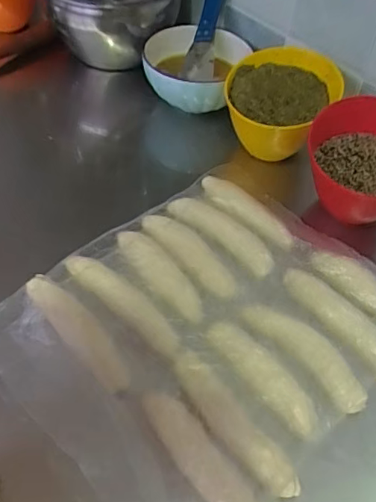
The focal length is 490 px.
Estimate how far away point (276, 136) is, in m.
0.700
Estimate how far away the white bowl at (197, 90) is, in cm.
81.1
